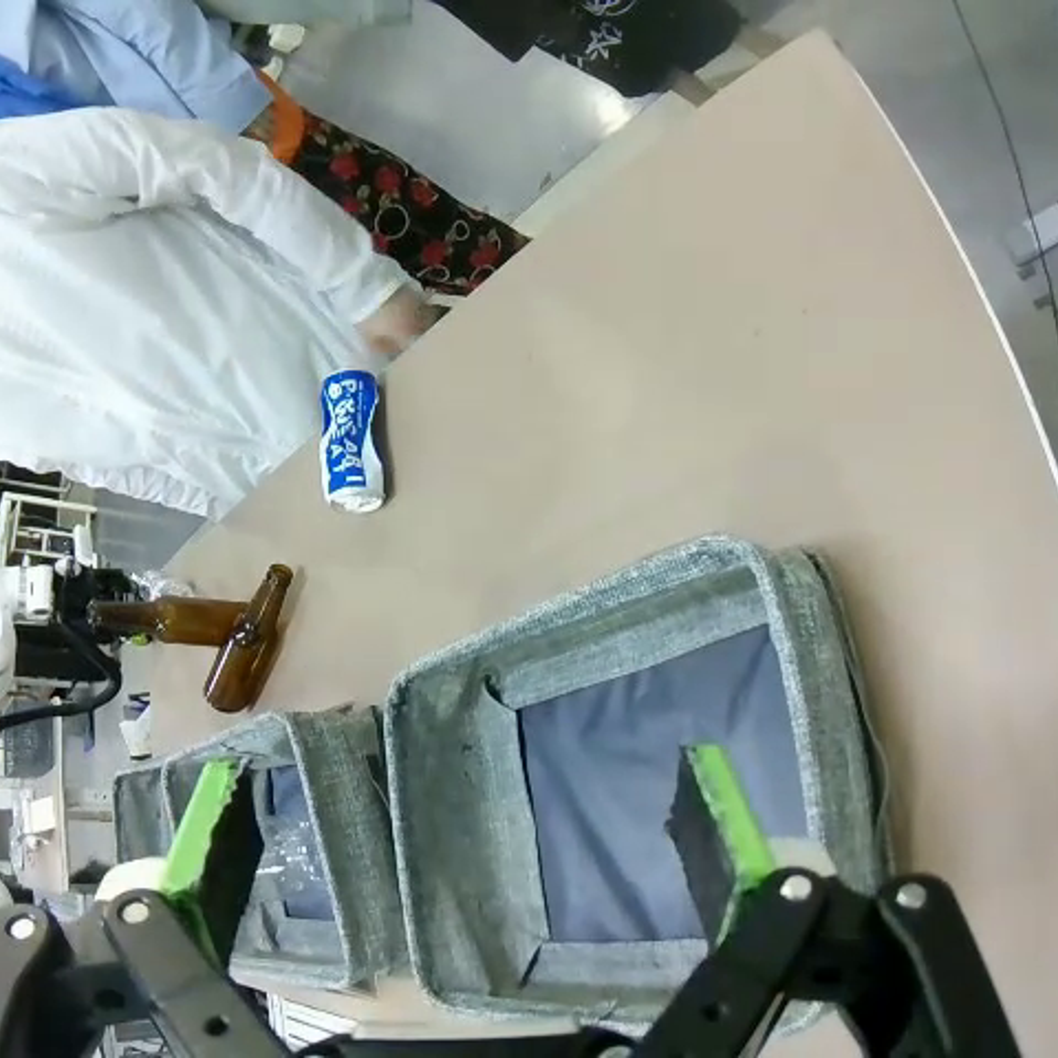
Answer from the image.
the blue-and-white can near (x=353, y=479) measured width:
5 cm
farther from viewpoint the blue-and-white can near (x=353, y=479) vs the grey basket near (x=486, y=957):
the blue-and-white can
